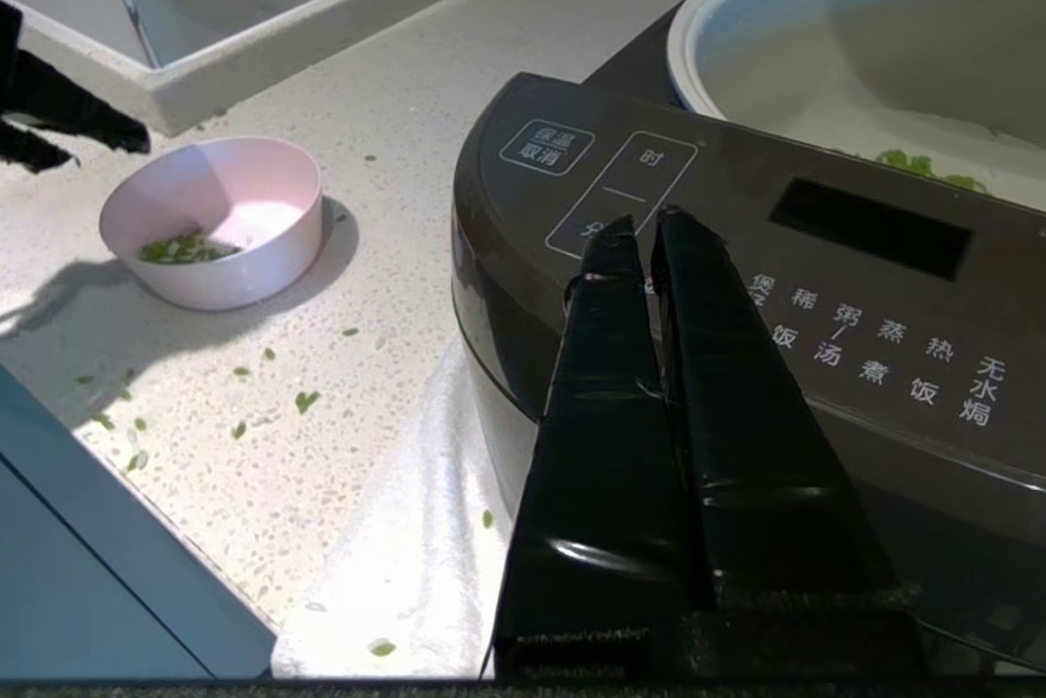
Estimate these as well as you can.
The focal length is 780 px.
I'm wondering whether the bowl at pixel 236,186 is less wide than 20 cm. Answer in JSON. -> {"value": true}
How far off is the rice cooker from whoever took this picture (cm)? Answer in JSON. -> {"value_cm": 40.4}
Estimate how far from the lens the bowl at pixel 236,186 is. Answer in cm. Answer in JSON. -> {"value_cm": 48.8}
